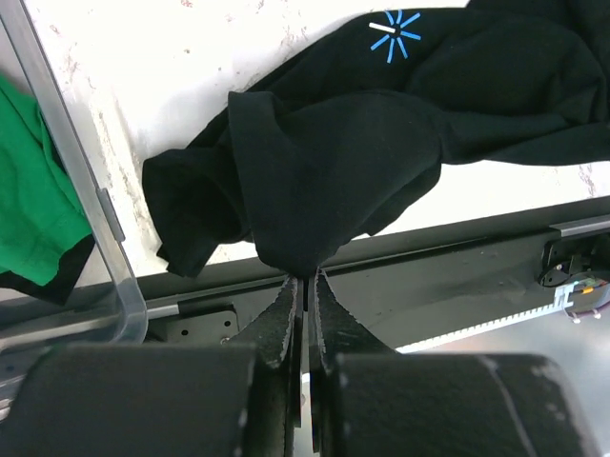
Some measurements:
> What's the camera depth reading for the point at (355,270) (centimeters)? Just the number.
40.6
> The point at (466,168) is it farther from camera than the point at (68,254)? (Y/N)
Y.
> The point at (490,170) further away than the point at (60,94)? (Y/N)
Y.
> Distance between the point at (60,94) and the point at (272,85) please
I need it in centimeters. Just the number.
15.7
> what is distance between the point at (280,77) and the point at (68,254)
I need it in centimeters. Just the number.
21.9
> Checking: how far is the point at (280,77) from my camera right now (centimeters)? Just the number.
31.0
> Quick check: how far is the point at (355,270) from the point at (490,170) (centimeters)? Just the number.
19.6
